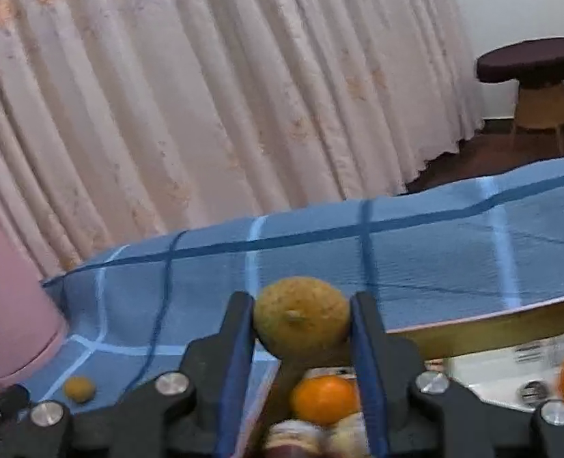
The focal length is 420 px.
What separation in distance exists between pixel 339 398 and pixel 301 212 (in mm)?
194

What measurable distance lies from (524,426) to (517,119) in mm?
2105

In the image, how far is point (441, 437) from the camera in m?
0.065

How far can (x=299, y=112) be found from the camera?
4.599 ft

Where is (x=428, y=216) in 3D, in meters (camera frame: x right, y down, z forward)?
(0.114, -0.009, 0.313)

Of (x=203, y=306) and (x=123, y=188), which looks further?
(x=123, y=188)

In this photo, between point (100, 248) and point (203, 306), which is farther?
point (100, 248)

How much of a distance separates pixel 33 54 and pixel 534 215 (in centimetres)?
118.1

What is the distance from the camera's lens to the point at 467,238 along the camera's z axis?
0.288 metres

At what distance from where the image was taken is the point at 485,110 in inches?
91.21

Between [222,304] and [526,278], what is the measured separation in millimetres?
257

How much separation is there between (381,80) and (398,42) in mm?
292

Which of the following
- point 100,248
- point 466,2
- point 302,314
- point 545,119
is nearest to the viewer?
point 302,314

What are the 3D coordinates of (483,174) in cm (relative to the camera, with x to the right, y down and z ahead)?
(98.5, -25.7, 187.2)

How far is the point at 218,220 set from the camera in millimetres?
1368

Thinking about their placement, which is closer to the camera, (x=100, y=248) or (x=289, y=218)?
(x=289, y=218)

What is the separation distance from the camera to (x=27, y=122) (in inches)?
36.49

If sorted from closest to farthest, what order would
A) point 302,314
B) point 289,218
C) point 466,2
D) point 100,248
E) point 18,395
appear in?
point 302,314 → point 18,395 → point 289,218 → point 100,248 → point 466,2

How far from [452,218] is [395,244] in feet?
0.162

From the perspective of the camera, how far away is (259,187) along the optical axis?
4.715 feet

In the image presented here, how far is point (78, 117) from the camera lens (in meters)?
1.023

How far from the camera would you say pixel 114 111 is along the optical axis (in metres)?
1.088

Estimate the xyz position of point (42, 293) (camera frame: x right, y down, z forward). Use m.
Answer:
(-0.306, 0.086, 0.470)
